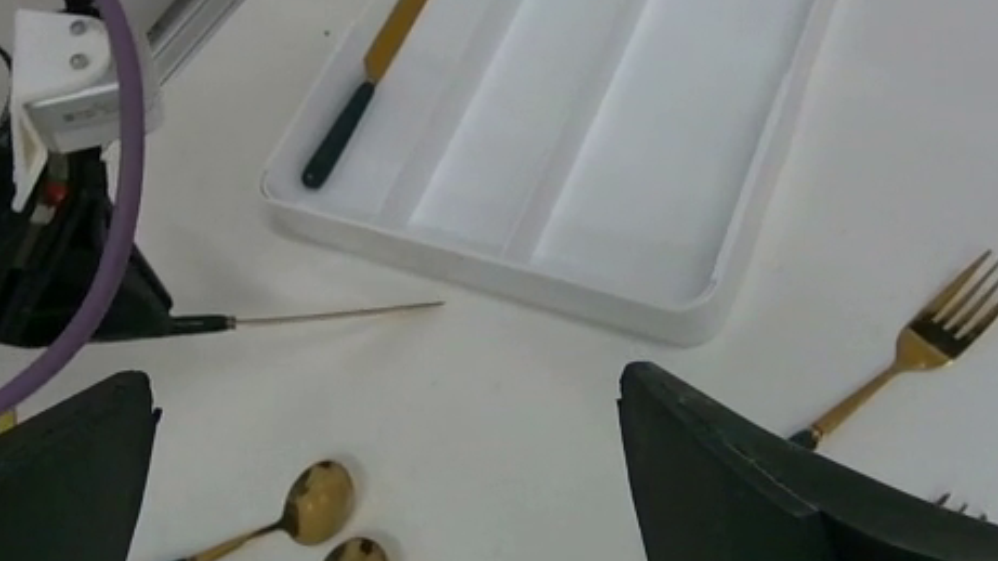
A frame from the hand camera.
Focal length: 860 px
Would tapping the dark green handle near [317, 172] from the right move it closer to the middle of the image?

no

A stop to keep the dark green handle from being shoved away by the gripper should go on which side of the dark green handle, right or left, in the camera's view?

left

